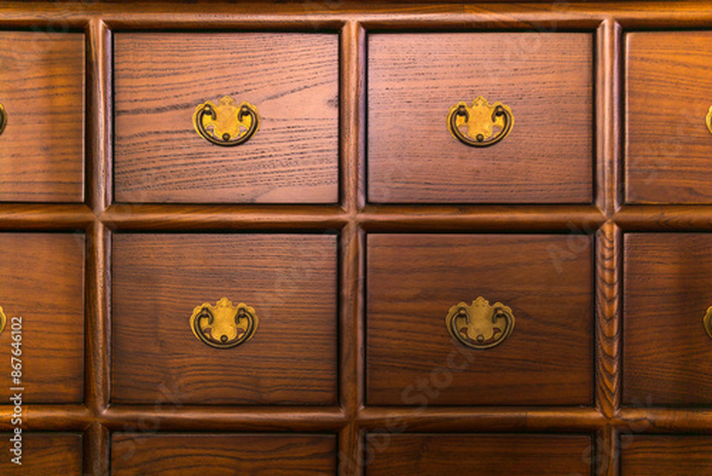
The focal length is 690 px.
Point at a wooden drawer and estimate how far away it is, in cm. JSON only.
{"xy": [469, 278], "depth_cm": 67.5}
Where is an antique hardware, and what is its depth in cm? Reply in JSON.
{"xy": [480, 324], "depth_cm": 67.4}
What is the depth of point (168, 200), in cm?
67.6
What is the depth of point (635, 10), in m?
0.665
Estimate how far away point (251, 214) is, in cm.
67.1
